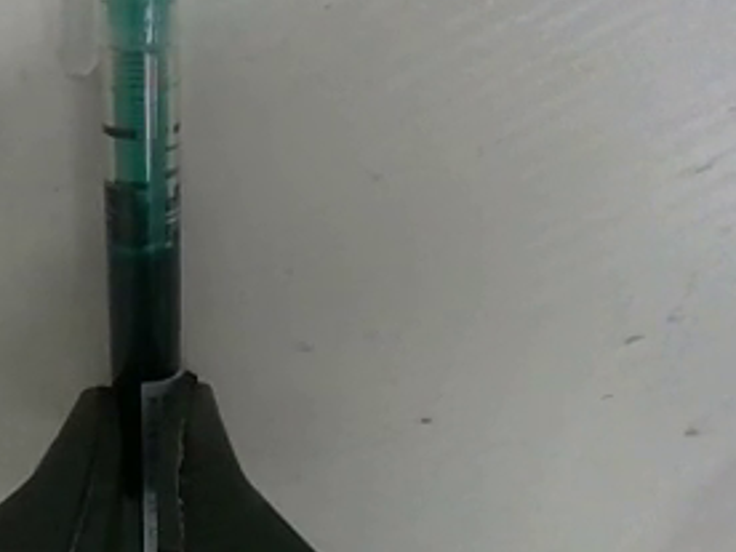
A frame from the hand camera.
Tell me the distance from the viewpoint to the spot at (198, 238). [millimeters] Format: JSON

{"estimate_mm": 141}

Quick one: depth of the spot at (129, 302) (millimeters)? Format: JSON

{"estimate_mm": 138}

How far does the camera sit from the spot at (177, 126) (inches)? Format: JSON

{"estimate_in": 5.3}

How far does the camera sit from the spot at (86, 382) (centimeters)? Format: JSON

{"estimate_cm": 14.7}

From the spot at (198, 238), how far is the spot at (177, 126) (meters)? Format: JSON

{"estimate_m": 0.016}

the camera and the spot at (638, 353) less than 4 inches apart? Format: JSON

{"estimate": false}

